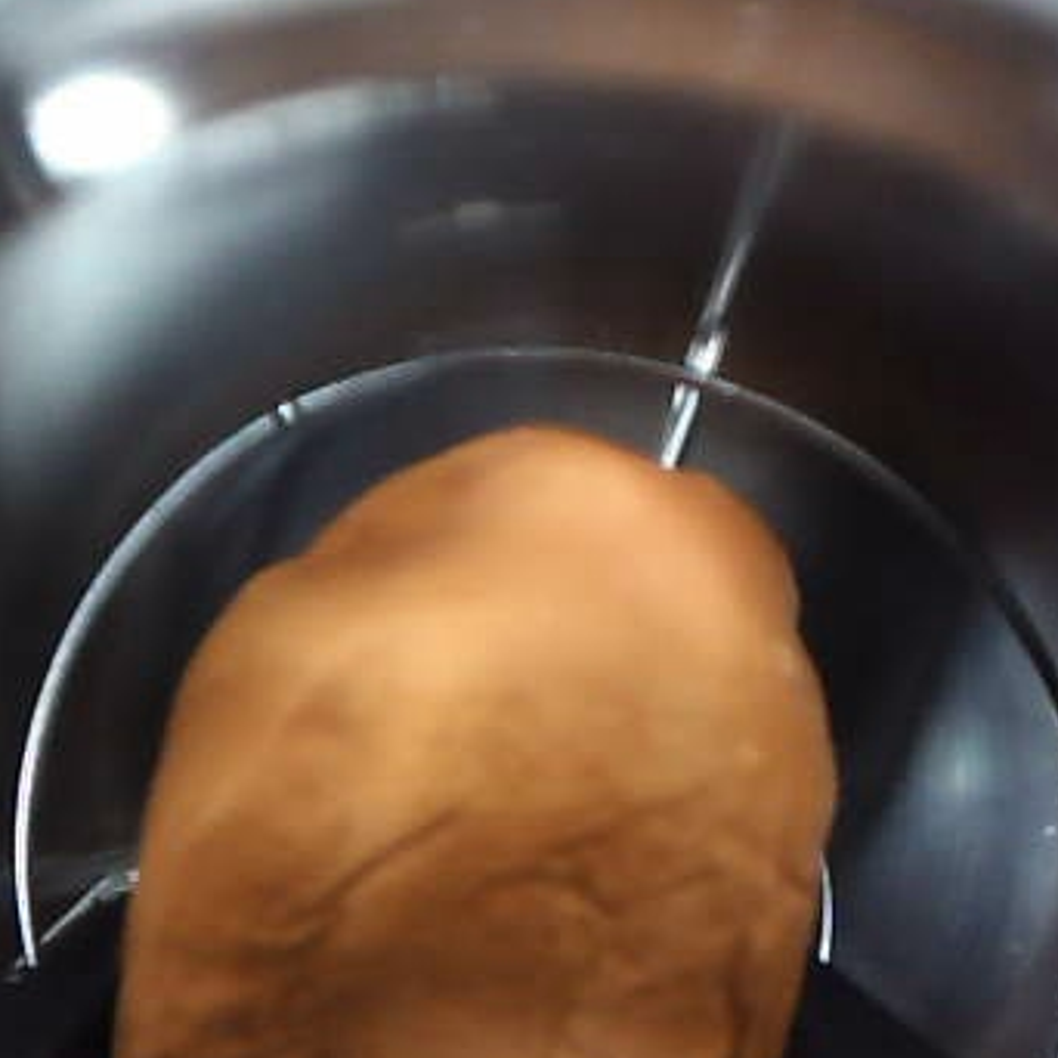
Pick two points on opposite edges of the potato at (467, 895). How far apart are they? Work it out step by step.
Actual size ≈ 4.3 cm
Opposite edges: (138, 873), (811, 919)
Apparent size = sqrt((811 - 138)^2 + (919 - 873)^2) = 675 px
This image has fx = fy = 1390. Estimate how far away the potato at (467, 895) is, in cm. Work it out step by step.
Distance = focal length * actual size / apparent size = 1390 * 4.3 / 675 = 8.9 cm
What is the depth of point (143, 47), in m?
0.116
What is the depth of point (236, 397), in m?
0.137
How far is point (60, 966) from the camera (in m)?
0.104
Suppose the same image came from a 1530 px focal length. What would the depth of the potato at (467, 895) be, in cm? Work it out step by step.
Distance = focal length * actual size / apparent size = 1530 * 4.3 / 675 = 9.7 cm
